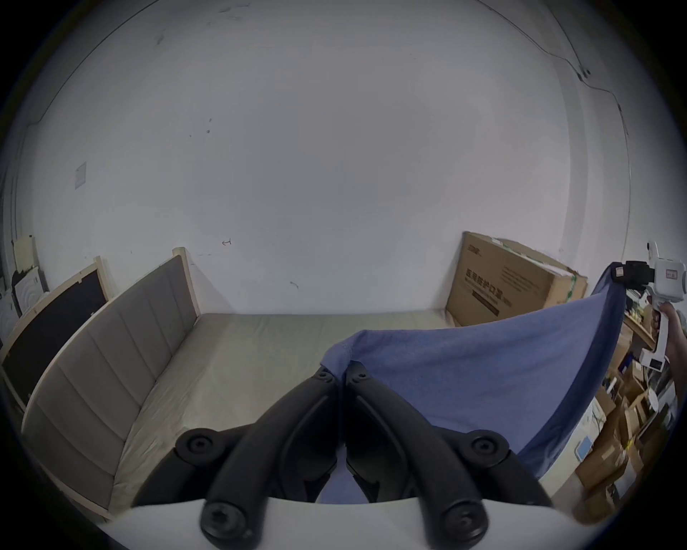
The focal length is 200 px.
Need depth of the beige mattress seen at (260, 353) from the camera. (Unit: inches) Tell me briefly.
Roughly 30.0in.
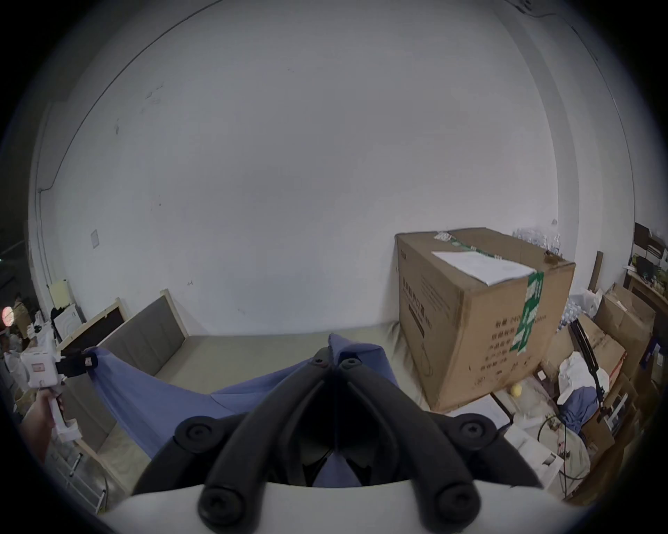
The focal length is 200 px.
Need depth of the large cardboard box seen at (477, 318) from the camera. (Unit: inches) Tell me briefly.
Roughly 15.0in.
